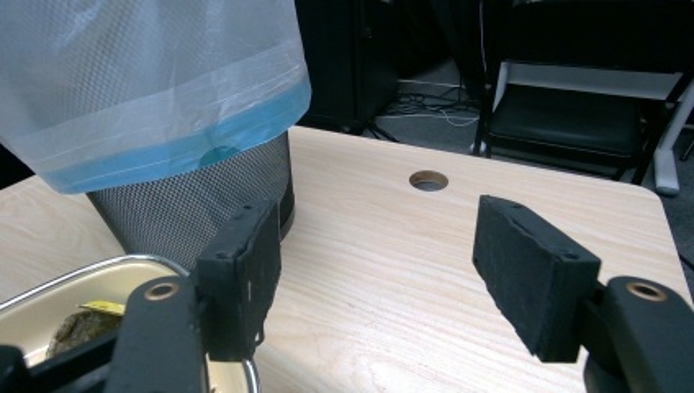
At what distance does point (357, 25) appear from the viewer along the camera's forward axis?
5.693ft

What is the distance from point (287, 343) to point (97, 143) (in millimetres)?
199

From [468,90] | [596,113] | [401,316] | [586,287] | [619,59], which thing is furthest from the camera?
[468,90]

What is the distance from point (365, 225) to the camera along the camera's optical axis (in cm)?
39.7

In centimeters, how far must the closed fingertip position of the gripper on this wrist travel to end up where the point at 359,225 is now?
28.6

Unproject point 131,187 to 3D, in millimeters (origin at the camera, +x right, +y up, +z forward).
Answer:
(-167, 8, 276)

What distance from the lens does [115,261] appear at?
18.4 cm

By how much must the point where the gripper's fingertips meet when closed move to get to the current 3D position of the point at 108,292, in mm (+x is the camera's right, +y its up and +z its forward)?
(-133, -42, 73)

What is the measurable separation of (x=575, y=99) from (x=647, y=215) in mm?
1063

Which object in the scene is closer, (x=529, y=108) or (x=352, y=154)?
(x=352, y=154)

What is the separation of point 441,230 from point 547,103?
1.100 m

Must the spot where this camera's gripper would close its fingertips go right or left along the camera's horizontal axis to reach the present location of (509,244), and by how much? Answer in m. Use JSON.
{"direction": "right", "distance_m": 0.029}

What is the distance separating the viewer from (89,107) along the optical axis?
219mm

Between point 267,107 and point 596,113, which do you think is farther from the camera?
point 596,113

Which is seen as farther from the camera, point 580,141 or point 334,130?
point 334,130

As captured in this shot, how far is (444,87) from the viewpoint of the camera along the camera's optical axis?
8.426 feet

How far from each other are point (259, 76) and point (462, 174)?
32.1 cm

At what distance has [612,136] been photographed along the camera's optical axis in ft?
3.314

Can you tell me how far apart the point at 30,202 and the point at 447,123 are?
2.066 meters

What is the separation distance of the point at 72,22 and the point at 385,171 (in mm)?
367

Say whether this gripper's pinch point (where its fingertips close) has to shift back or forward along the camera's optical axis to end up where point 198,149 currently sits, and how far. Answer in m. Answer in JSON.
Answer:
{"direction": "forward", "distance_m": 0.125}

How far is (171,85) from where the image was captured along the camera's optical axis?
0.713 feet

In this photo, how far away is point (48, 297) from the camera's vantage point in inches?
6.78

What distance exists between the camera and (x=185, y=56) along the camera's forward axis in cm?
21.3

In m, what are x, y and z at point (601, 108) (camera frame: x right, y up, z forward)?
(0.850, 0.294, 1.168)

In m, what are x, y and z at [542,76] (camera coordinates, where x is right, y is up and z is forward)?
(0.795, 0.489, 1.423)

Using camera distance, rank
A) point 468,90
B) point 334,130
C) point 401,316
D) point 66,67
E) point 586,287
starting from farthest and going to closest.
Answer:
point 468,90, point 334,130, point 401,316, point 66,67, point 586,287
